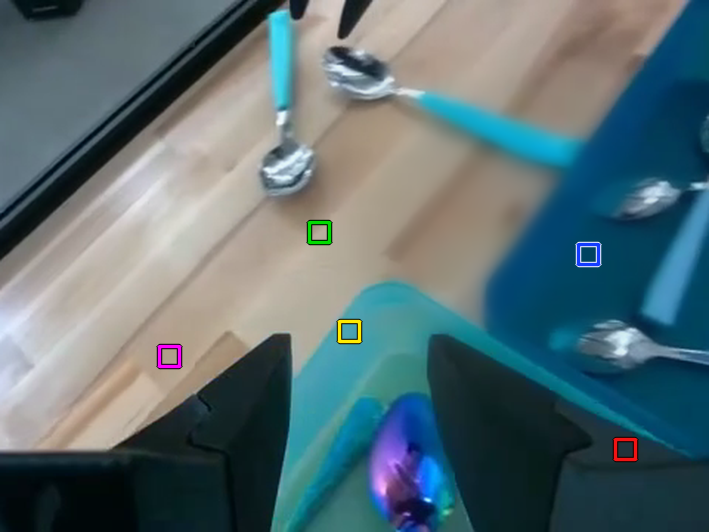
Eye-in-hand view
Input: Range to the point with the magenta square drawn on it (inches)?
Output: 11.2
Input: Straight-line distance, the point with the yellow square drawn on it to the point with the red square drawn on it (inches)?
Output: 6.6
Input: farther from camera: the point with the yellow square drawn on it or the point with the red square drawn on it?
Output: point with the yellow square drawn on it
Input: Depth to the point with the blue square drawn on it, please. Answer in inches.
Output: 10.9
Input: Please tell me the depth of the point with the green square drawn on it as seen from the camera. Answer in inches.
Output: 12.2
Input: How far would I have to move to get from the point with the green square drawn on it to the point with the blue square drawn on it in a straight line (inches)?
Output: 6.2
